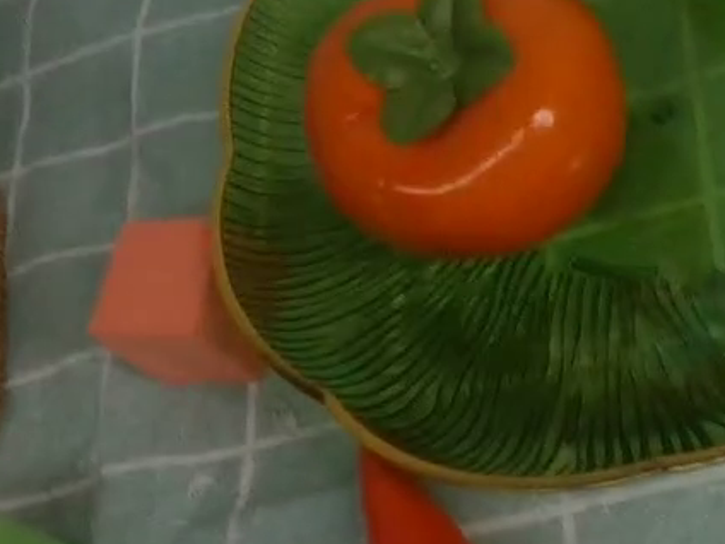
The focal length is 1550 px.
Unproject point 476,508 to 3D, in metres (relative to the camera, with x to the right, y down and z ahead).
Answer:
(0.030, 0.062, 0.410)

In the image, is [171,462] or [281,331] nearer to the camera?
[281,331]

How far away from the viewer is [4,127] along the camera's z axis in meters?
0.585

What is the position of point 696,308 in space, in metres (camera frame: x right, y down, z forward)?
(0.087, 0.010, 0.400)

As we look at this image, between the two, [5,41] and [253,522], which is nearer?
[253,522]

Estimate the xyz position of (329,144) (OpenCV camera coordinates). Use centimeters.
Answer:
(-0.9, -3.4, 41.6)

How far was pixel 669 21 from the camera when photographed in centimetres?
45.1

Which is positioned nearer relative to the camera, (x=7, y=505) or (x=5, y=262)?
(x=7, y=505)

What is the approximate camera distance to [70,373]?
0.509 m

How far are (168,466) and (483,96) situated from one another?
6.02 inches

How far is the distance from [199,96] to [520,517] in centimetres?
20.9

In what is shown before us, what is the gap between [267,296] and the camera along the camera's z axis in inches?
17.18

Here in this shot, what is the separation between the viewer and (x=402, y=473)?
409 millimetres

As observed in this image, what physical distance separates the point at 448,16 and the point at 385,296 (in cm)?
8.6

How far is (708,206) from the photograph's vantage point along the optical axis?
414mm

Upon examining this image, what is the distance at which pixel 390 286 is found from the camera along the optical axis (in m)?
0.449

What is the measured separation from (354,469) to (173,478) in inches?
2.42

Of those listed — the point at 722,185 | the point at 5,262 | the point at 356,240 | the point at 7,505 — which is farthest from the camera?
the point at 5,262

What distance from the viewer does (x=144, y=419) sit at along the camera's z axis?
1.590ft

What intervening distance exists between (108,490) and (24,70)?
0.187 m

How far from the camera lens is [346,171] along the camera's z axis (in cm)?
41.1

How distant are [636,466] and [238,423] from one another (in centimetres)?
14.8

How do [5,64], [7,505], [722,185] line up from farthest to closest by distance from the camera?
[5,64]
[7,505]
[722,185]
